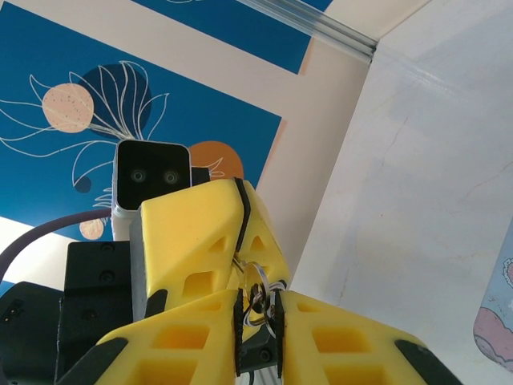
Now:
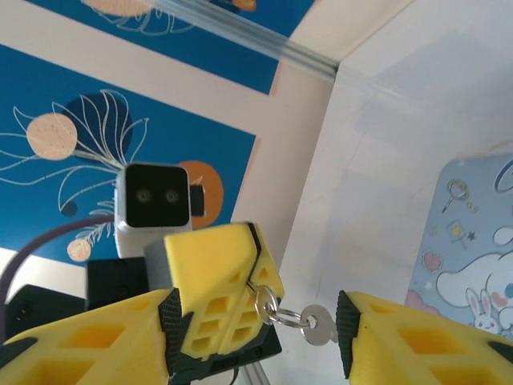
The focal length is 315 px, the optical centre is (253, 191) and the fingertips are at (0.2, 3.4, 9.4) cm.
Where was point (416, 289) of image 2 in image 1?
[493, 308]
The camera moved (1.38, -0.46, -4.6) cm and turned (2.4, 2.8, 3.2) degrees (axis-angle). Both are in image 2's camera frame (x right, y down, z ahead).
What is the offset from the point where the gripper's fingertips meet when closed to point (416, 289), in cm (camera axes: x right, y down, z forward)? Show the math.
In image 1: (493, 308)
Lens distortion: small
With the camera's turn undone = (493, 308) rotated by (-2.4, -2.8, -3.2) degrees = (479, 306)
Shift in x = 479 - 416 = 63 px
Pixels from centre = 479 - 253 = 226 px
Depth = (focal length × move right - pixels from centre × move ahead) / shift = (315 × 1.38 - 226 × (-4.6)) / 63 = (434.7 - (-1039.6)) / 63 = 1474.3 / 63 = 23.4 cm
Right of the camera ≈ 12.2 cm
Down from the camera ≈ 7.4 cm
Offset = (right, down, depth) - fingertips = (12.2, 7.4, 23.4) - (0.2, 3.4, 9.4) = (12.0, 4.0, 14.0) cm
Between the fingers? no
